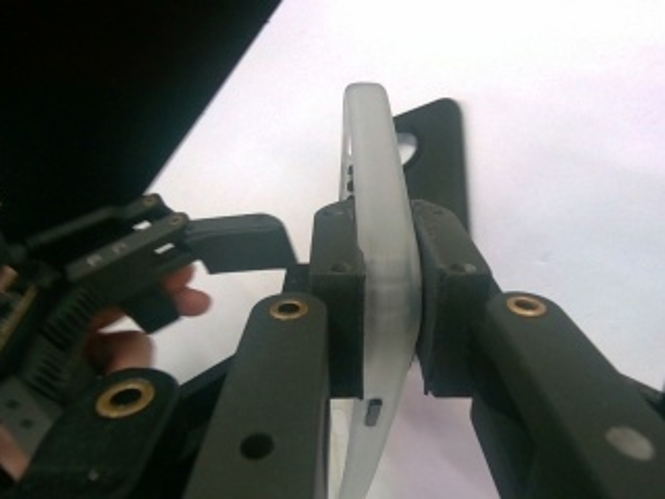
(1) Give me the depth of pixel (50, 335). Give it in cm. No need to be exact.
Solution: 16 cm
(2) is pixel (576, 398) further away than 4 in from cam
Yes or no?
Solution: No
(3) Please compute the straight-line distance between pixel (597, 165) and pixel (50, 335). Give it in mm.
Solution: 254 mm
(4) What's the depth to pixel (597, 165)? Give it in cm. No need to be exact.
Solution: 22 cm
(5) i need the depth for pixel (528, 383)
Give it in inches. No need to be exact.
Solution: 2 in
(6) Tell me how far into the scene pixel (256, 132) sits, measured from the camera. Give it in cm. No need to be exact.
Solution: 42 cm
